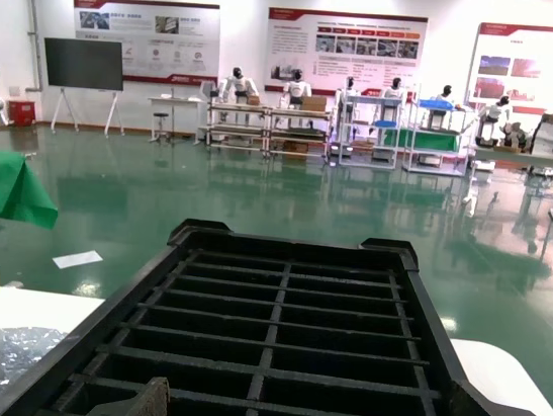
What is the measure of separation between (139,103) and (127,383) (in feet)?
26.483

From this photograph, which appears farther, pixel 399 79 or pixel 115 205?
pixel 399 79

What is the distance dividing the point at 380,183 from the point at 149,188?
128.77 inches

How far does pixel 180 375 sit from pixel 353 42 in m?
7.171

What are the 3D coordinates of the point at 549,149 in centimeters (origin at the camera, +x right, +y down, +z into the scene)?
(305.7, -65.8, 433.9)

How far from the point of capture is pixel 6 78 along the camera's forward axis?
7.419 metres

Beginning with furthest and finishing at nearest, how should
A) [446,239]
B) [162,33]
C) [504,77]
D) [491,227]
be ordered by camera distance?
[162,33]
[504,77]
[491,227]
[446,239]

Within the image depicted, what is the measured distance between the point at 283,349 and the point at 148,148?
7.172 meters

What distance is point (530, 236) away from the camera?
3.866 metres

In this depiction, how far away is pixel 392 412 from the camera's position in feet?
1.062

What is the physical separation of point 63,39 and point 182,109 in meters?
2.429

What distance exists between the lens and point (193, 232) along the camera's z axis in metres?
0.582

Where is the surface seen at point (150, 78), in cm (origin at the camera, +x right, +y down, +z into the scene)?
(-237.0, -242.7, 753.6)

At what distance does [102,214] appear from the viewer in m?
3.433

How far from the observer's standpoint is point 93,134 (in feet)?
26.887

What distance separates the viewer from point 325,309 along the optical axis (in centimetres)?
44.5

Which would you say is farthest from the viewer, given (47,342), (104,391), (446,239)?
(446,239)

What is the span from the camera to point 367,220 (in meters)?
3.980

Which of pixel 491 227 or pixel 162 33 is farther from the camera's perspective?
pixel 162 33

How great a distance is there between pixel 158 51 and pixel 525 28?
6.214m

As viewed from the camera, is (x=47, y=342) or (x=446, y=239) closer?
(x=47, y=342)

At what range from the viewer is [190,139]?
25.140ft

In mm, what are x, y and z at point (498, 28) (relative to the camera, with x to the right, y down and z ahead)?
(3538, -2849, 6233)
